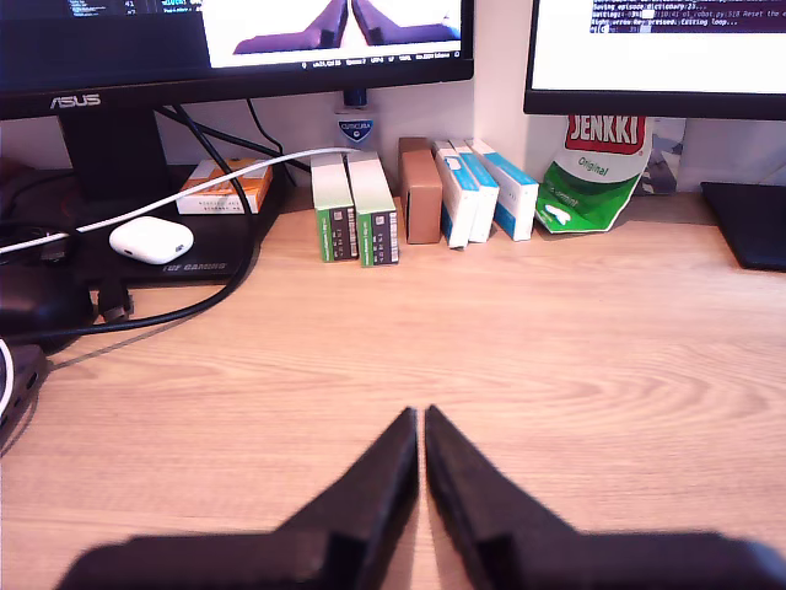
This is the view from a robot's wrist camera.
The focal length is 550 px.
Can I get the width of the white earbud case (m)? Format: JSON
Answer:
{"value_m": 0.059}
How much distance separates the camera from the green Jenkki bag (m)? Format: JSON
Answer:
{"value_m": 0.540}
